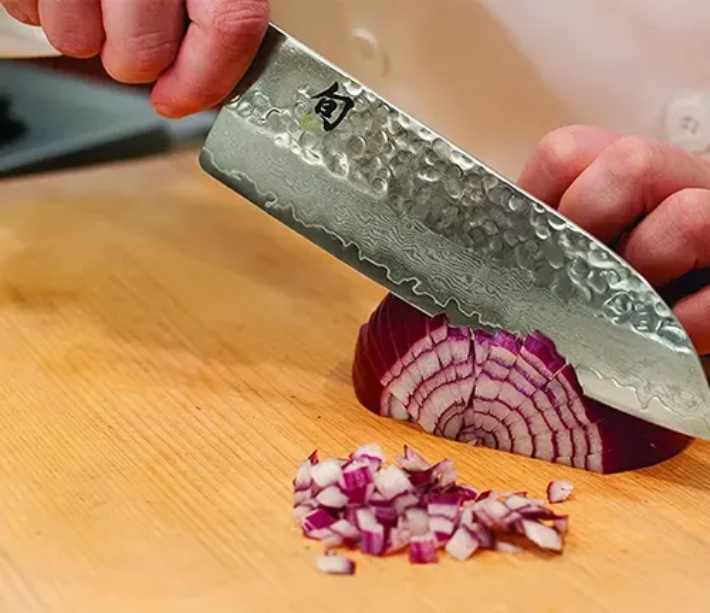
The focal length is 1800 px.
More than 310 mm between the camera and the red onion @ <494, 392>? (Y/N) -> Y
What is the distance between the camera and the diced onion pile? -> 467 mm
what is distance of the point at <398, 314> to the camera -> 521 mm
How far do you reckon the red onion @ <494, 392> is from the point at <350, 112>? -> 90 mm
